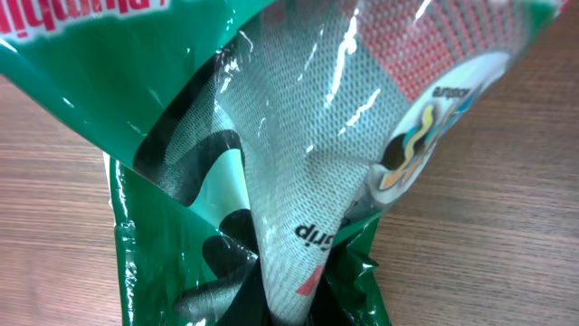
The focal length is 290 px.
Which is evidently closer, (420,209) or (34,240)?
(420,209)

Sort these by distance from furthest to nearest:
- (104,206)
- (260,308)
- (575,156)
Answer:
(104,206)
(575,156)
(260,308)

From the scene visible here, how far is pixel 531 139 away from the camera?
0.158 metres

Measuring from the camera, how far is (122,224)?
0.192 meters

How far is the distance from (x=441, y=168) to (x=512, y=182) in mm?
38

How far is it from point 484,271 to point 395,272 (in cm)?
4.8

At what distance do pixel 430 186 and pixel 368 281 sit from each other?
0.214 ft

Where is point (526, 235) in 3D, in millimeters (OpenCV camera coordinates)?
(132, 41, 161)

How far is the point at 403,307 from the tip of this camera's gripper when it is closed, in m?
0.115

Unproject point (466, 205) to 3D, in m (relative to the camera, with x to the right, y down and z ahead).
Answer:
(0.101, 0.024, 0.164)

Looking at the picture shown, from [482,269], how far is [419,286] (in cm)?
3.6

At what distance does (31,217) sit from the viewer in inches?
8.12

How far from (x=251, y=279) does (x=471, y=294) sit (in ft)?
0.507

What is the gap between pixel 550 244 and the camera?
15.9 centimetres

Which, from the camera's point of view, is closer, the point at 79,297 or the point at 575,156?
the point at 575,156

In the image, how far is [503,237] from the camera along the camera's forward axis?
0.162 m

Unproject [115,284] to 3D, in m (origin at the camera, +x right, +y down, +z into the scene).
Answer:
(-0.117, 0.084, 0.198)

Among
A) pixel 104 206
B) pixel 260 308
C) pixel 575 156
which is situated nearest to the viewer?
pixel 260 308

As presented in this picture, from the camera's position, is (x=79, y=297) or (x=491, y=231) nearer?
(x=491, y=231)

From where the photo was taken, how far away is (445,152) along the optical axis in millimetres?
165

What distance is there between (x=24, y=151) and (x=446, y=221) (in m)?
0.281

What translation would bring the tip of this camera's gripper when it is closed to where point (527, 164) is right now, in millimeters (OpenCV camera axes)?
(132, -33, 64)

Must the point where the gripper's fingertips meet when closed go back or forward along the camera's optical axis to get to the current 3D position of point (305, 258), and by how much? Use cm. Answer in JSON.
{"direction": "back", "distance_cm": 3.5}

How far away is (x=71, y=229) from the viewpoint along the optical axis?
202mm

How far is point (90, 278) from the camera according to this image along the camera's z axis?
201 mm

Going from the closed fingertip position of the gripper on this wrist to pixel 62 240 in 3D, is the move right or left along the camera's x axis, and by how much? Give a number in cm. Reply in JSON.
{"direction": "left", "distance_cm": 15.7}

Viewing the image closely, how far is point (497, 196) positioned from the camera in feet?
0.531
